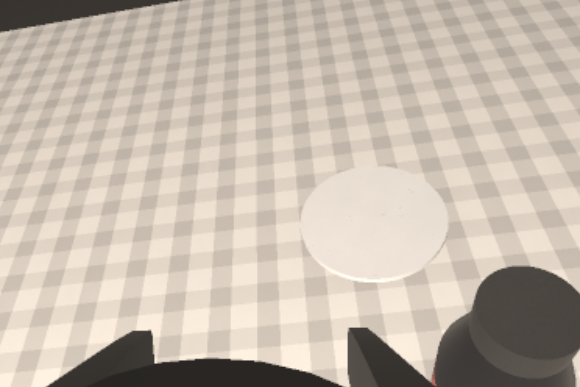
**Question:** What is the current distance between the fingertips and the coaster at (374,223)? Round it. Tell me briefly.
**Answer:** 0.19 metres.

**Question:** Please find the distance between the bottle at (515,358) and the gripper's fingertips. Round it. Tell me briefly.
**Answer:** 0.08 metres.

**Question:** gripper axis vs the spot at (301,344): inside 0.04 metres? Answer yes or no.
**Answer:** no

